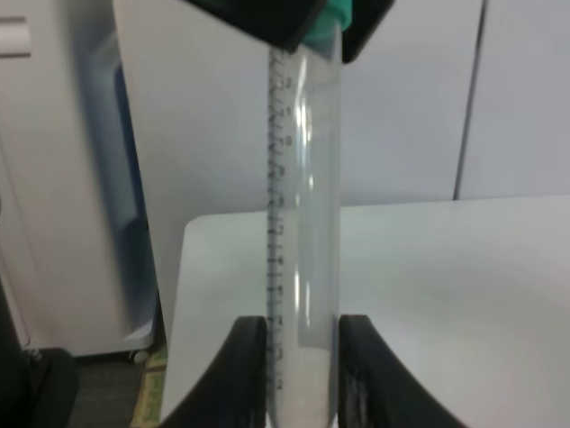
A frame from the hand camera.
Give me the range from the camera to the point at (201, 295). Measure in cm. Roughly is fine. ~51 centimeters
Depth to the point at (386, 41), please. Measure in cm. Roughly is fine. ~58 centimeters
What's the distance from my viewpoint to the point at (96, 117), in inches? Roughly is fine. ~37 inches
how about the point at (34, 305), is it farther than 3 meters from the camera nope
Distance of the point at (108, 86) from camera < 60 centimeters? nope
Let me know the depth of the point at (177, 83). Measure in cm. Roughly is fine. ~61 centimeters
